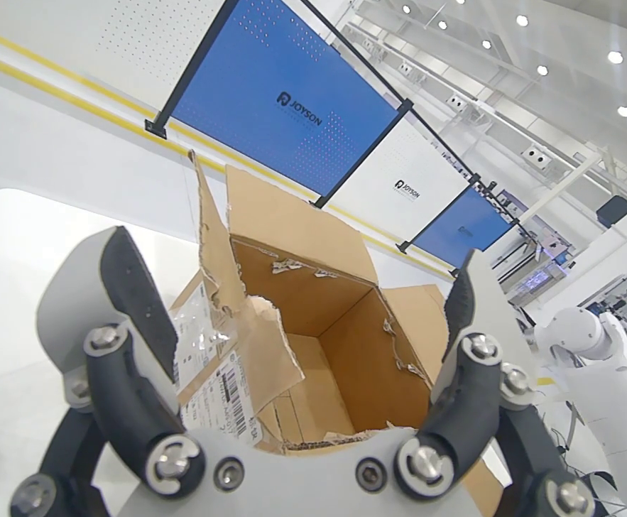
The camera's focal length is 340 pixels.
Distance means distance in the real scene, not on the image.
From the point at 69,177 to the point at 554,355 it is 1.68 m.
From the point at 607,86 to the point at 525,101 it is 1.52 m.
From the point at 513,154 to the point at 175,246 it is 8.16 m.
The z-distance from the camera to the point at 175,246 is 0.56 m.
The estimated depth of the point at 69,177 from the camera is 1.32 m.
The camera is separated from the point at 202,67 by 1.88 m.
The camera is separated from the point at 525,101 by 7.31 m.
